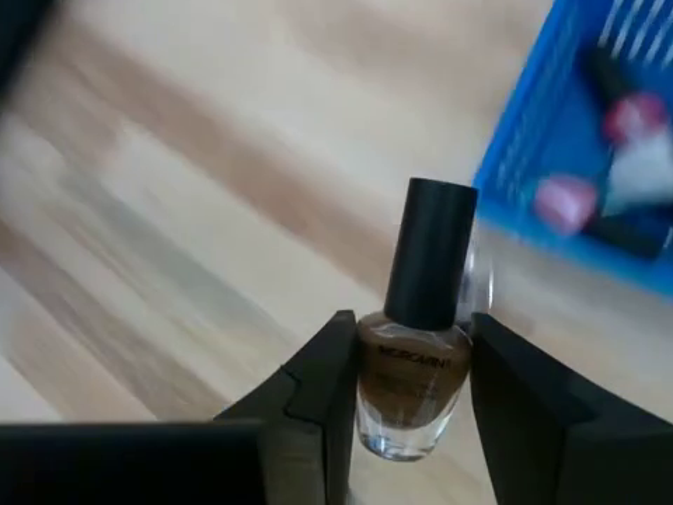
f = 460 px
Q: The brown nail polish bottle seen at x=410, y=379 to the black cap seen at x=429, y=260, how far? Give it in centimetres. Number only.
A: 2.4
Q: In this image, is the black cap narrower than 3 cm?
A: yep
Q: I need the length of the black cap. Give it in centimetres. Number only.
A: 3.0
